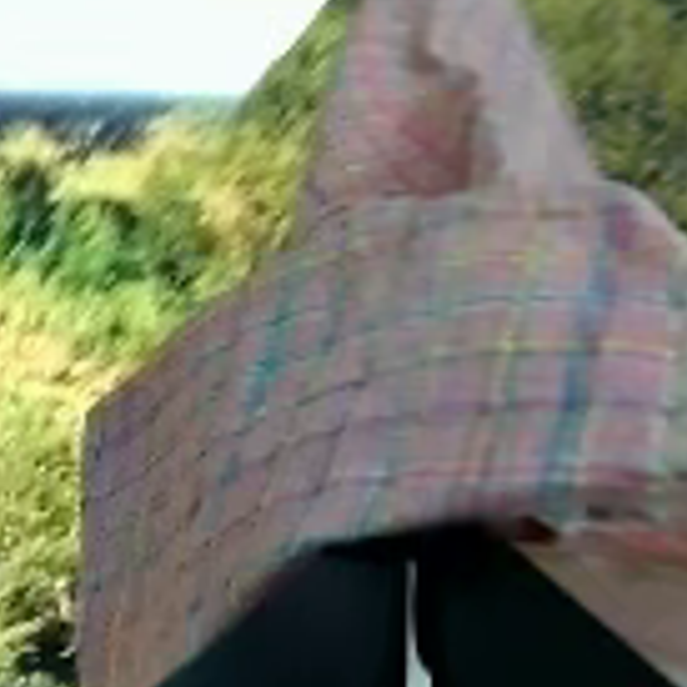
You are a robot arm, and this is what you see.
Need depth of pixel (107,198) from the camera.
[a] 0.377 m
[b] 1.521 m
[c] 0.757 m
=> [a]
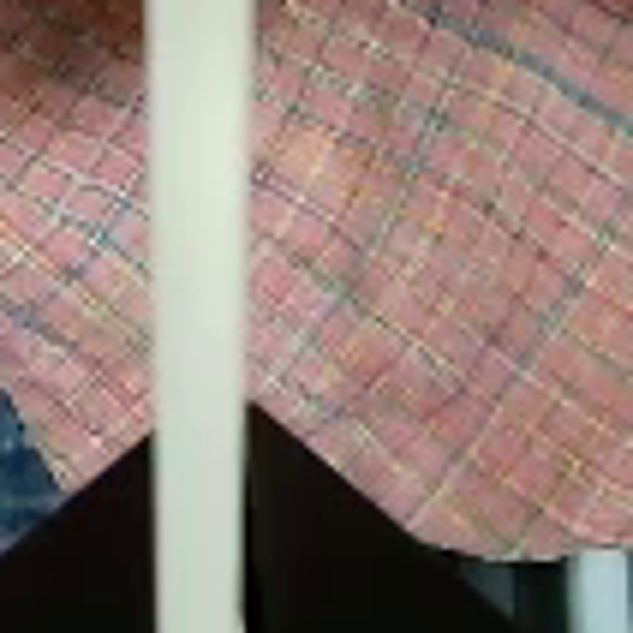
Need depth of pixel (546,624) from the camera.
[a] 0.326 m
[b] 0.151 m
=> [a]
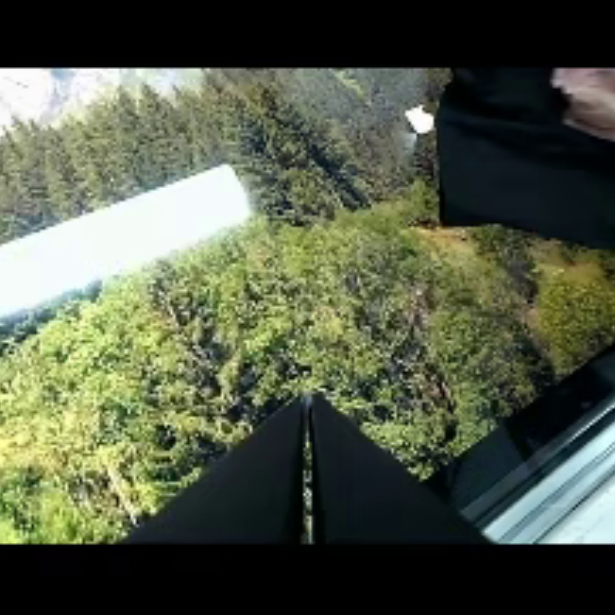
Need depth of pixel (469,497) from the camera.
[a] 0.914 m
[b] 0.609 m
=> [b]
